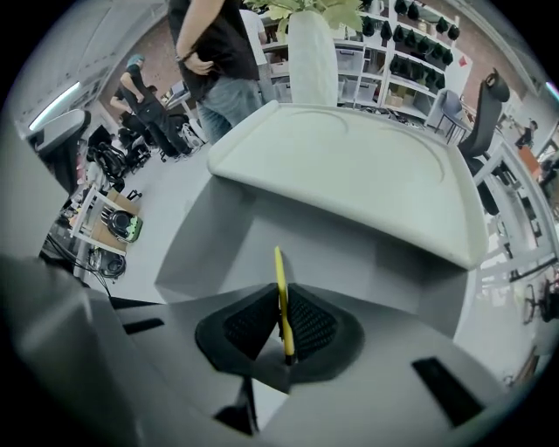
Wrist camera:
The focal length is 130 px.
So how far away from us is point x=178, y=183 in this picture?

1.38 metres.

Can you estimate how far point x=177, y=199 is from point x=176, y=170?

0.62 metres.

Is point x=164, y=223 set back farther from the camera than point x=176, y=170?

No.

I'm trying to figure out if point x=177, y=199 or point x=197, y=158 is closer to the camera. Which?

Point x=177, y=199.

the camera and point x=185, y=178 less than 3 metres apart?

Yes.

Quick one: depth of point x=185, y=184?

1.34 metres.

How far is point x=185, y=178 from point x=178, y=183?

0.12 metres.

